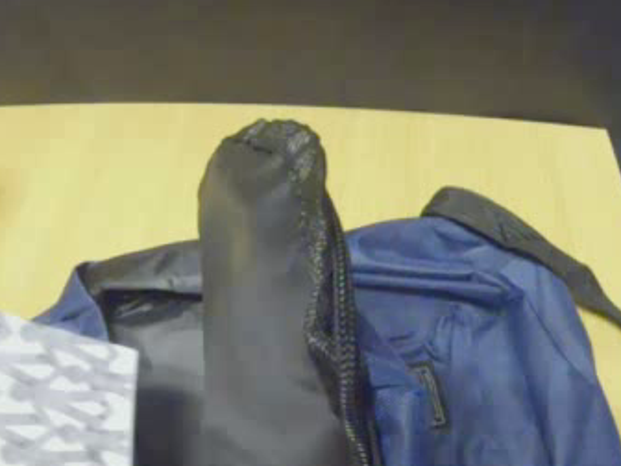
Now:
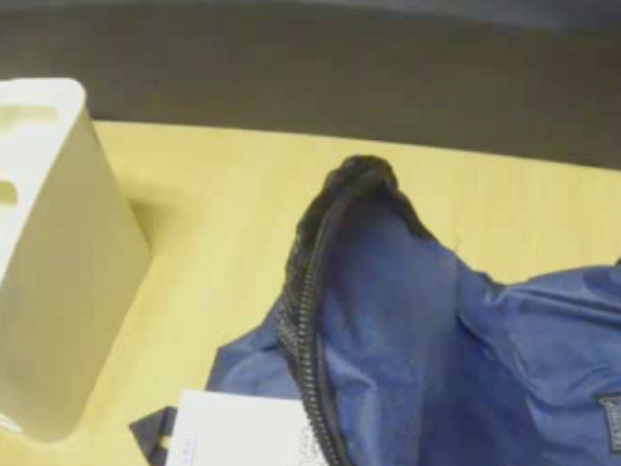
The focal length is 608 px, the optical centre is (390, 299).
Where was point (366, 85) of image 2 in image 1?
[171, 48]
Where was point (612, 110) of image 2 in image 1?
[427, 51]
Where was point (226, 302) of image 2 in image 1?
[44, 274]
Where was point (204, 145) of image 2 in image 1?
[30, 123]
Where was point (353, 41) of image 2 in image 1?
[150, 3]
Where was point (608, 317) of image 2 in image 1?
[408, 269]
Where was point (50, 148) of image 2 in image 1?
out of view
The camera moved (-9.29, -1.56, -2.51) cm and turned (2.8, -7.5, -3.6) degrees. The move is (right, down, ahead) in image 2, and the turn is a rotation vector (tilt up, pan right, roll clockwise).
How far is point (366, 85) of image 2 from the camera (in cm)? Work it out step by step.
Match in image 1: (171, 48)
Lens distortion: too large to triangulate
Depth ≈ 53.0 cm
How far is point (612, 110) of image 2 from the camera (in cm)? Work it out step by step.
Match in image 1: (427, 51)
Lens distortion: too large to triangulate
Depth ≈ 49.8 cm
